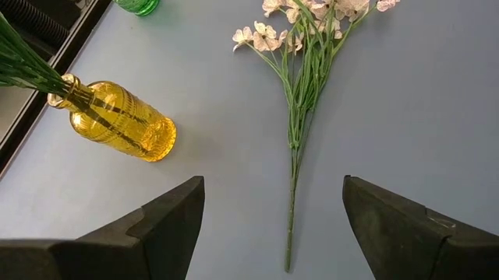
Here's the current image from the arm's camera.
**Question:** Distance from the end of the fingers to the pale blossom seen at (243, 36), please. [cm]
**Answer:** Around 26.0 cm to the pale blossom seen at (243, 36).

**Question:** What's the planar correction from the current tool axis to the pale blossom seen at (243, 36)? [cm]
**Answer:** In the tool frame, pointing the fingers straight at the pale blossom seen at (243, 36) calls for a shift of 2.1 cm to the left and 7.3 cm up.

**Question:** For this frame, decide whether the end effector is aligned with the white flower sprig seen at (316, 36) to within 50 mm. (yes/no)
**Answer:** no

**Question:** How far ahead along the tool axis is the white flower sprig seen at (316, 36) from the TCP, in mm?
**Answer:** About 197 mm.

